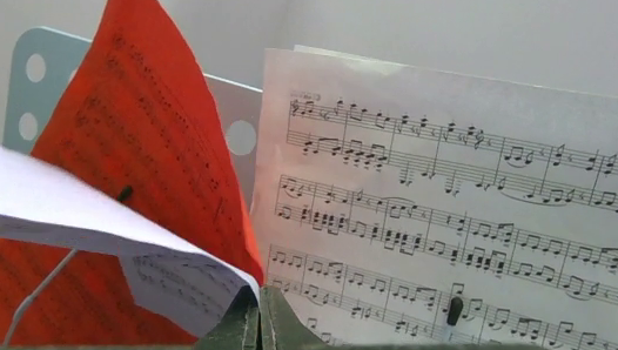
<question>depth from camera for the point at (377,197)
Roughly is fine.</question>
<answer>27 cm, roughly.</answer>
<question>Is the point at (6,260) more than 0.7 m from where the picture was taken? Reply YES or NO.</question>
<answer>NO</answer>
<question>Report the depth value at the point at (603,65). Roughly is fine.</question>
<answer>Its depth is about 59 cm.</answer>
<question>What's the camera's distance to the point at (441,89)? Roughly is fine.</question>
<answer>25 cm.</answer>
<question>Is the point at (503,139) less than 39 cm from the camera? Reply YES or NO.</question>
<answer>YES</answer>
